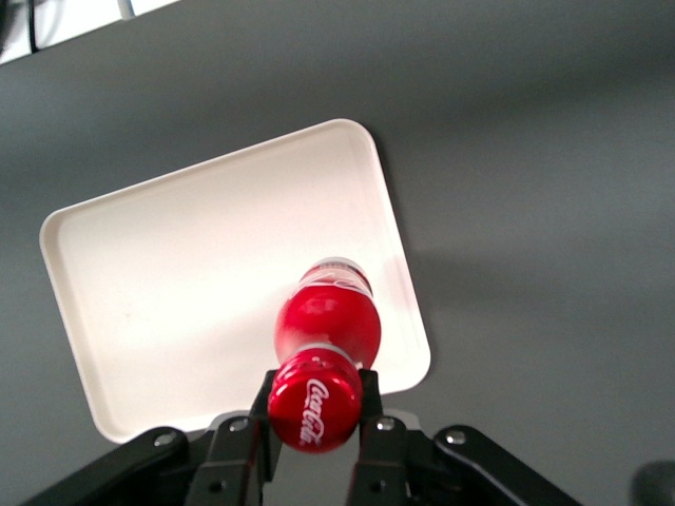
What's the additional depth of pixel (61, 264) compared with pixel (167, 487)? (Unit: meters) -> The distance from the camera to pixel (61, 264) exceeds that to pixel (167, 487) by 0.355 metres.
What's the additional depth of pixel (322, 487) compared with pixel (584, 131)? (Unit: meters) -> The distance from the camera to pixel (322, 487) exceeds that to pixel (584, 131) by 0.061 metres.
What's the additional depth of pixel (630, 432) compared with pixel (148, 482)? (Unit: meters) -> The distance from the camera to pixel (630, 432) exceeds that to pixel (148, 482) by 0.276 metres.
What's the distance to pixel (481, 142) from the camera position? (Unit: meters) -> Along the camera's viewing axis, pixel (481, 142) is 0.369 metres out.
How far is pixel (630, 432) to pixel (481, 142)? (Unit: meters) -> The actual distance between pixel (630, 432) and pixel (481, 142) is close to 0.301 metres.
